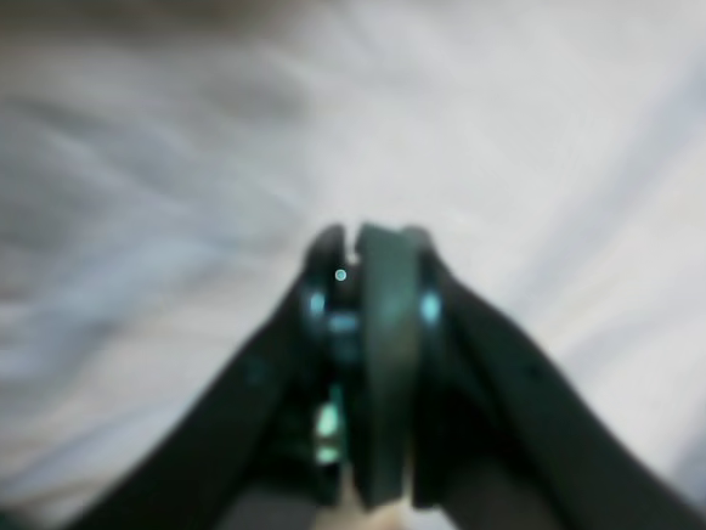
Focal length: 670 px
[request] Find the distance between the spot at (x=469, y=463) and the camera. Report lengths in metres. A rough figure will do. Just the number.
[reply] 0.09
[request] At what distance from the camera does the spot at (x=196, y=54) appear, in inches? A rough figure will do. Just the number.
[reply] 6
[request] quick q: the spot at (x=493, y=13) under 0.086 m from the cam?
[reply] no
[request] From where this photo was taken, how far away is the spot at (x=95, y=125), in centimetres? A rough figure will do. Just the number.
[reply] 15
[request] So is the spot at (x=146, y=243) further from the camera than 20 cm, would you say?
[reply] no
